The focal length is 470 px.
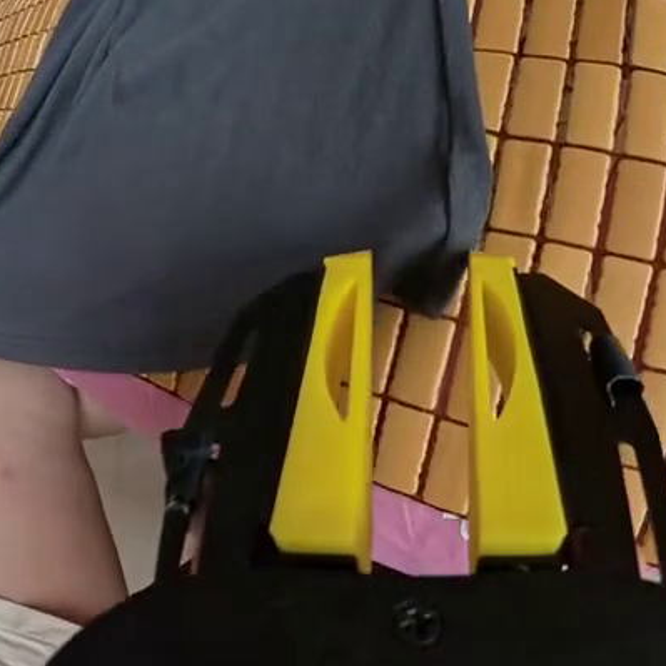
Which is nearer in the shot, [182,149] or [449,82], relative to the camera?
[449,82]

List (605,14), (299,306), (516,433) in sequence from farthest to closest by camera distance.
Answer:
1. (605,14)
2. (299,306)
3. (516,433)

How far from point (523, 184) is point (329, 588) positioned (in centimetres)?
16.2

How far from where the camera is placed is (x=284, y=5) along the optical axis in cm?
21.8

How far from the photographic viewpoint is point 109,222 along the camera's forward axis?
0.908 ft

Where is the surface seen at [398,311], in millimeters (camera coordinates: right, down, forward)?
(27, -9, 194)

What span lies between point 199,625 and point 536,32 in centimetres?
22.0

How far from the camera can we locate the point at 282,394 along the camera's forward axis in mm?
85

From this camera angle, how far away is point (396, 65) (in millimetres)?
187

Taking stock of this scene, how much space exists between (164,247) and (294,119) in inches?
4.02

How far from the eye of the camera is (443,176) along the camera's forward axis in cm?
17.9

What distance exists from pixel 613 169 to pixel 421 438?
13.4cm

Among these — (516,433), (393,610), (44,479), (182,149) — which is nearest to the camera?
(393,610)

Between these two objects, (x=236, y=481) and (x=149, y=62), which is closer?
(x=236, y=481)

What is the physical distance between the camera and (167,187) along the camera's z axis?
0.828 feet

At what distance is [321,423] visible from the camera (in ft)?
0.260

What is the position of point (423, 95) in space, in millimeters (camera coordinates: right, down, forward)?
(37, -102, 182)

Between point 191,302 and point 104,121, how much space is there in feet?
0.501

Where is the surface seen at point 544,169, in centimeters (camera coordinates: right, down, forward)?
(8.2, -6.3, 16.2)

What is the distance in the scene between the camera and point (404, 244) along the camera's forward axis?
7.36 inches

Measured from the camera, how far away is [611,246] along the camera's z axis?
152 mm

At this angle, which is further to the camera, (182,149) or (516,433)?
(182,149)

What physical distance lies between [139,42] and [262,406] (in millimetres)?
305
